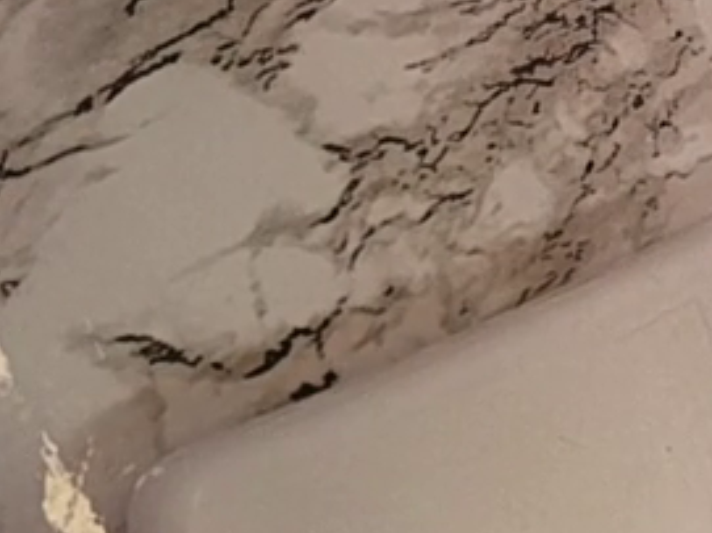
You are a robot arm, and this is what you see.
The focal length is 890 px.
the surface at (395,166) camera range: 127 mm
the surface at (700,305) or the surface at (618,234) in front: the surface at (700,305)
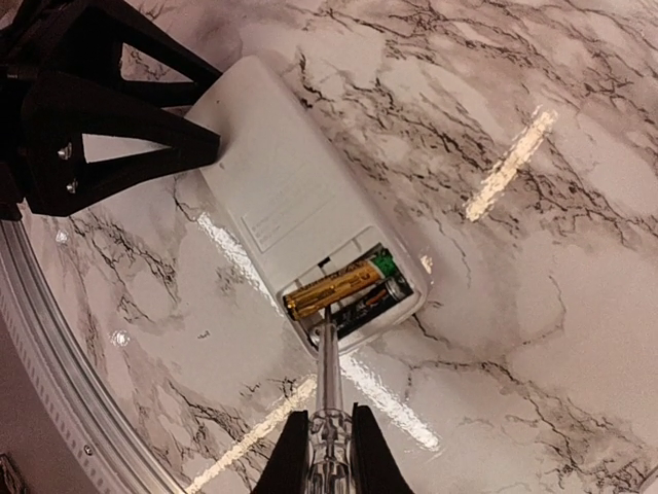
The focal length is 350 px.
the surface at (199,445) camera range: 179 mm
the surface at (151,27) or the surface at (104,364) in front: the surface at (151,27)
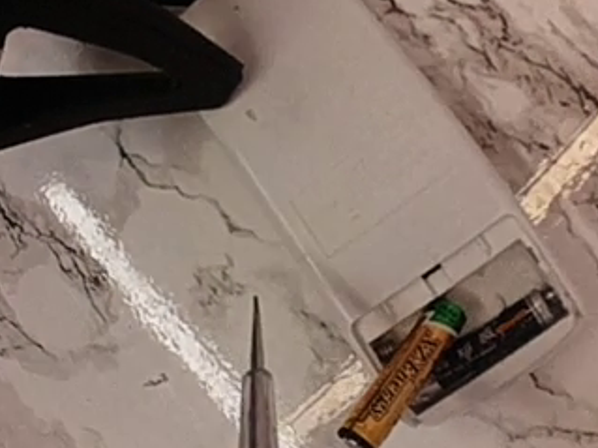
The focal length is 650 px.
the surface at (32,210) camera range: 204 mm
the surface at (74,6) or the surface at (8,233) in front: the surface at (74,6)
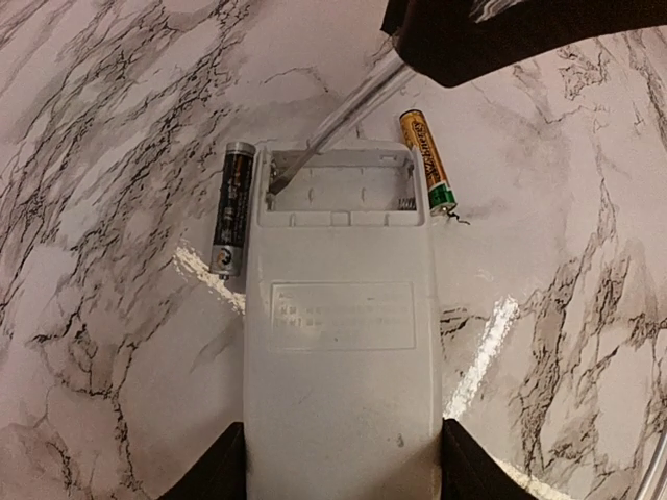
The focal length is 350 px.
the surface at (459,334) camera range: 112 mm
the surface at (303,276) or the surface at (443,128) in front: the surface at (303,276)
